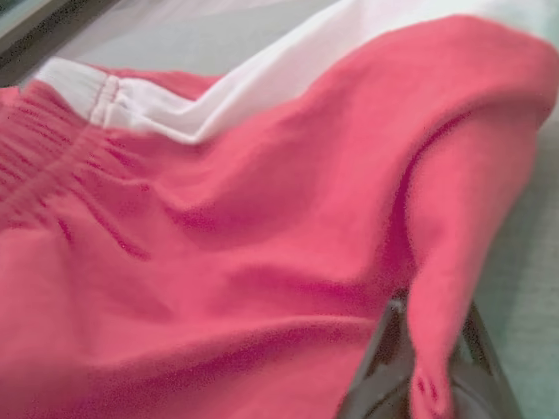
Tell me the distance between the camera and the red cloth at column 183, row 284. Use mm. It may not be in the frame, in which case answer "n/a".
Answer: approx. 120 mm
Which one is deeper in the image, the surface at column 373, row 399 or the surface at column 183, row 44?
Answer: the surface at column 183, row 44
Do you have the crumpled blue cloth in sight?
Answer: no
